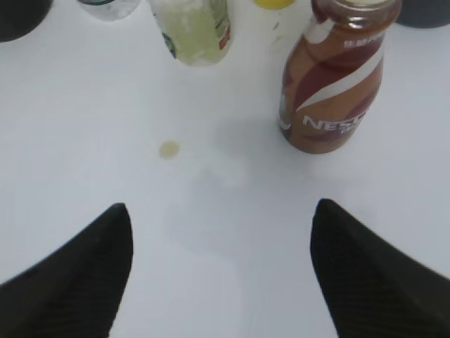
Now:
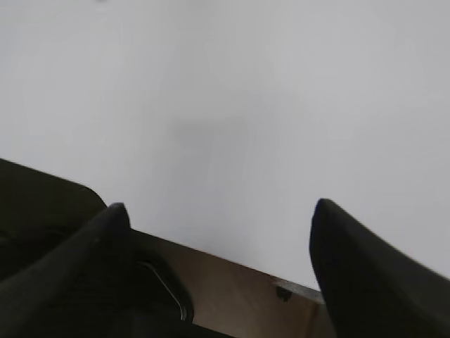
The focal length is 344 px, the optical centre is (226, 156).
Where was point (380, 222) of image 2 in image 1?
out of view
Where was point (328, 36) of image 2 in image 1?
out of view
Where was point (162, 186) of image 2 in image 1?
out of view
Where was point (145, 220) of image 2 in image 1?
out of view
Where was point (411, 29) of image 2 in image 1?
out of view
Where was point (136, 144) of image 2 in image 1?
out of view
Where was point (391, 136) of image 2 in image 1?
out of view
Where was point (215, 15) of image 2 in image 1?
[326, 187]
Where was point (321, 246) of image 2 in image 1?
on the gripper
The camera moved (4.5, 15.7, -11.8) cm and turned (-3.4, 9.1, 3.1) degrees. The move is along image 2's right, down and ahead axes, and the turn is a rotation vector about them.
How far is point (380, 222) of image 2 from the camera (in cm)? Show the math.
Same point in image 1: out of view, so can't triangulate
Depth ≈ 32.9 cm
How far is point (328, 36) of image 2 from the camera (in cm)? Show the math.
Same point in image 1: out of view, so can't triangulate
Depth ≈ 37.6 cm
